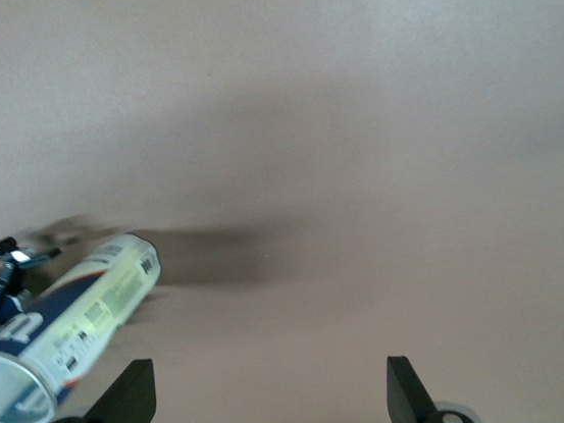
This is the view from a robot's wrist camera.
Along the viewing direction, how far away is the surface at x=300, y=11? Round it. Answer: 0.36m
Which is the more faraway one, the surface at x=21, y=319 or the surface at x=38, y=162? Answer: The surface at x=38, y=162
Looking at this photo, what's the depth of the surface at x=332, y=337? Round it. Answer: 0.49m
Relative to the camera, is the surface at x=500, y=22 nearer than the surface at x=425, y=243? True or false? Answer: True
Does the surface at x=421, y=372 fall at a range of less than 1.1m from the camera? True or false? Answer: True
